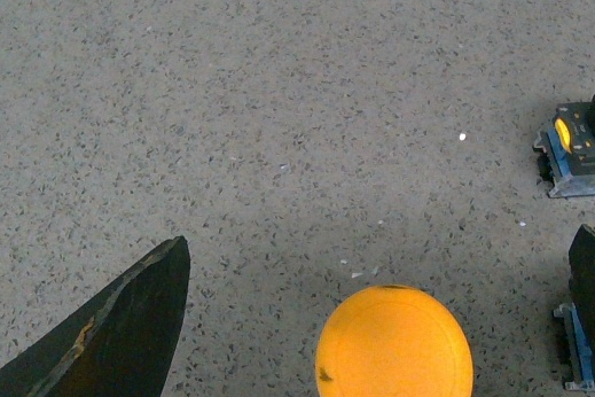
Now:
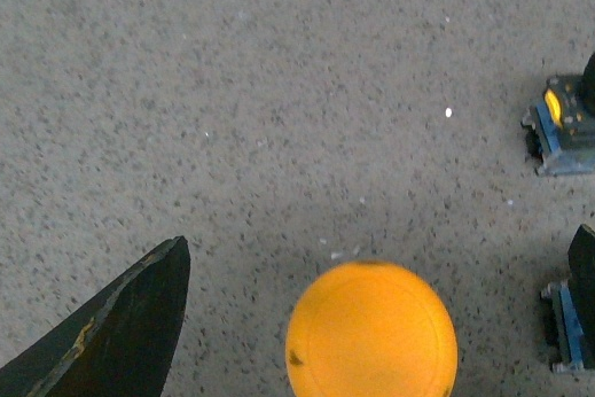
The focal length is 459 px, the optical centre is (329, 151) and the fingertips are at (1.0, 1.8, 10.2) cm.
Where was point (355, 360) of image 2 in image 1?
[380, 377]
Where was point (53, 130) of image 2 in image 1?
[89, 154]
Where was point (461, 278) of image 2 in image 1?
[476, 297]
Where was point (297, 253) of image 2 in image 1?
[319, 272]
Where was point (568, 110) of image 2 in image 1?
[577, 137]
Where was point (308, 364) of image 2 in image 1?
[337, 380]
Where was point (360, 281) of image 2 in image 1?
[384, 302]
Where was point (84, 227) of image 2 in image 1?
[119, 248]
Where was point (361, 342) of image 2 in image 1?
[385, 360]
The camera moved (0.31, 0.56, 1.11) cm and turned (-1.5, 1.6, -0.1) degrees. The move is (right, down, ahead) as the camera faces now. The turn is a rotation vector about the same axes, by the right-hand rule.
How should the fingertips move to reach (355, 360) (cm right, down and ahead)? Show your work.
Same point in image 1: (380, 377)
Lens distortion: small
With the camera's turn undone = (380, 377) rotated by (1.5, -1.6, 0.1) degrees = (366, 362)
Disparity in x = 366 - 355 = 11 px
Pixels from centre = 366 - 329 = 37 px
Depth = (focal length * move right - pixels from centre * move ahead) / disparity = (459 * 0.31 - 37 * 1.11) / 11 = (142.29 - 41.07) / 11 = 101.22 / 11 = 9.2 cm
Right of the camera = (x - centre x) * depth / focal length = (355 - 329) * 9.2 / 459 = 0.5 cm
Down from the camera = (y - centre y) * depth / focal length = (360 - 151) * 9.2 / 459 = 4.2 cm
Offset = (right, down, depth) - fingertips = (0.5, 4.2, 9.2) - (1.0, 1.8, 10.2) = (-0.5, 2.4, -1.0) cm
Between the fingers? maybe
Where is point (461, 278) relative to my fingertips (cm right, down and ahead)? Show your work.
Same point in image 1: (476, 297)
Lens distortion: small
With the camera's turn undone = (476, 297) rotated by (1.5, -1.6, 0.1) degrees = (461, 283)
Disparity in y = 283 - 278 = 5 px, too small to triangulate
Depth ~ 18.0 cm
Right of the camera = (x - centre x) * depth / focal length = (461 - 329) * 18.0 / 459 = 5.2 cm
Down from the camera = (y - centre y) * depth / focal length = (278 - 151) * 18.0 / 459 = 5.0 cm
Offset = (right, down, depth) - fingertips = (5.2, 5.0, 18.0) - (1.0, 1.8, 10.2) = (4.2, 3.2, 7.8) cm
Between the fingers? no
